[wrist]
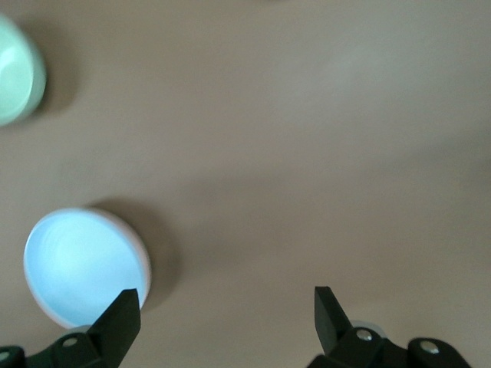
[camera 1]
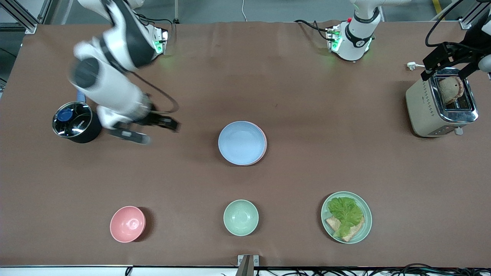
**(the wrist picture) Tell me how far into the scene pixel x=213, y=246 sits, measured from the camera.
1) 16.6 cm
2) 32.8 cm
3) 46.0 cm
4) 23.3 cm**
3

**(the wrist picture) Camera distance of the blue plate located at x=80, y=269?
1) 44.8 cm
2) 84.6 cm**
1

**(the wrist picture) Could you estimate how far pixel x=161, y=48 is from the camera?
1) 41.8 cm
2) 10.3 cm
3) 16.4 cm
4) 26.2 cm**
1

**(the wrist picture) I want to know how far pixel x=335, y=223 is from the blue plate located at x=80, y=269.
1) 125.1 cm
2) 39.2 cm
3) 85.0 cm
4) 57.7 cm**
2

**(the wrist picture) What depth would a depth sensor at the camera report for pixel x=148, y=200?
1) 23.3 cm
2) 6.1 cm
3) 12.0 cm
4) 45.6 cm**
4

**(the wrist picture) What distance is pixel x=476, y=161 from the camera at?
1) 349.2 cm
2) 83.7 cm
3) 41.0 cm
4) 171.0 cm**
3

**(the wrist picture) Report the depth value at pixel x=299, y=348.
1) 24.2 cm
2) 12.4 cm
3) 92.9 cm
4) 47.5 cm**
4

